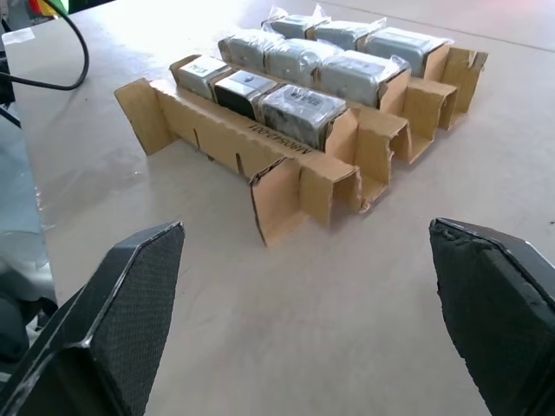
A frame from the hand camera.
> How much deeper does the surface at (x=206, y=191) sit in the image than the surface at (x=304, y=327), in inches? Write numbers in words.
three inches
> So is the surface at (x=406, y=39) further from the camera than 13 inches, would you say?
no
> Tell me the distance from the viewpoint to the surface at (x=257, y=354). Use inches. Write numbers in words.
six inches
> Range to the surface at (x=457, y=181), in inches? Write numbers in words.
eight inches
> How far apart, point to point, are the surface at (x=257, y=354) and the surface at (x=406, y=39), in inches? Write numbers in words.
eight inches
> Where along the depth axis is the surface at (x=223, y=172), counting from the camera, in inches? Write numbers in words.
nine inches
> How much distance lies between the surface at (x=304, y=327) and the surface at (x=457, y=181), point to point, in inches? Write numbers in words.
five inches
> Estimate the true distance between the surface at (x=508, y=108) and the surface at (x=223, y=172). Use inches. Write numbers in words.
eight inches
